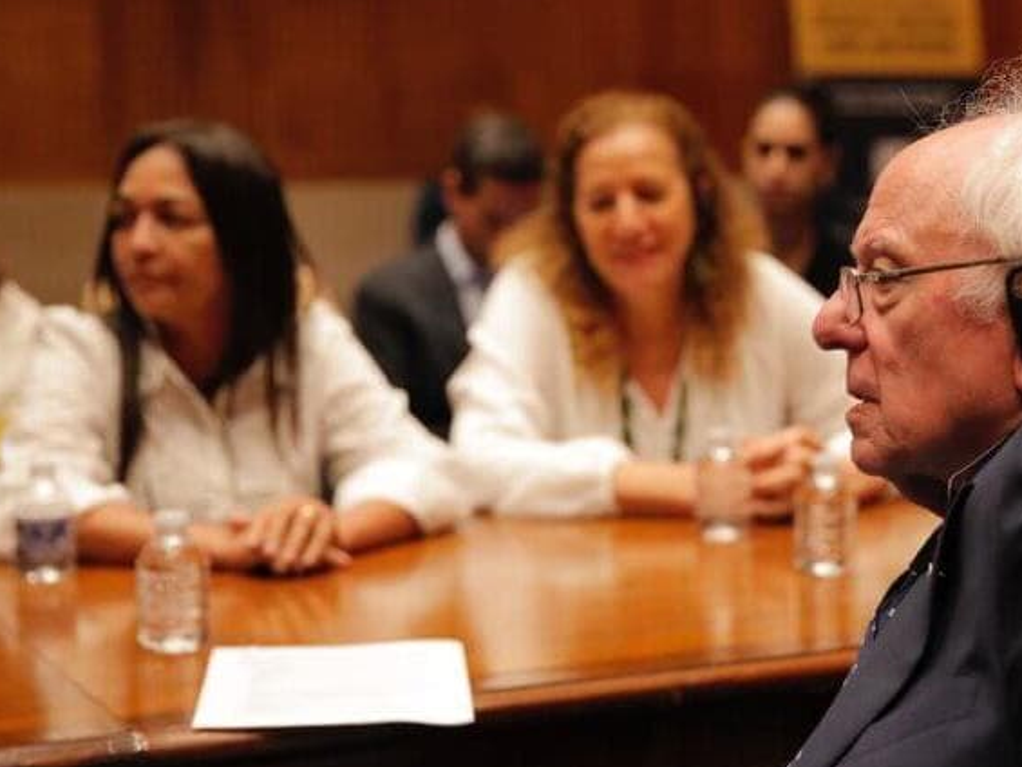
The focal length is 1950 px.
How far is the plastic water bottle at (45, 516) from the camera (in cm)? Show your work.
Edges: (43, 463), (47, 584)
True size ≈ 15.2 cm
Size in the image = sqrt((47 - 43)^2 + (584 - 463)^2) = 121 px
Distance from the camera = focal length * true size / size in the image = 1950 * 15.2 / 121 = 245.0 cm
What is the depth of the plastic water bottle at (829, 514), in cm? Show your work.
Edges: (829, 451), (820, 577)
True size ≈ 16.1 cm
Size in the image = sqrt((829 - 820)^2 + (577 - 451)^2) = 126 px
Distance from the camera = focal length * true size / size in the image = 1950 * 16.1 / 126 = 249.2 cm
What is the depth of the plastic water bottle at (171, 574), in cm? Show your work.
Edges: (171, 510), (171, 655)
True size ≈ 15.7 cm
Size in the image = 655 - 510 = 145 px
Distance from the camera = focal length * true size / size in the image = 1950 * 15.7 / 145 = 211.1 cm
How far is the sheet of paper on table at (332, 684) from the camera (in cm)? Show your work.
Edges: (200, 686), (471, 682)
True size ≈ 26.6 cm
Size in the image = sqrt((471 - 200)^2 + (686 - 682)^2) = 271 px
Distance from the camera = focal length * true size / size in the image = 1950 * 26.6 / 271 = 191.4 cm
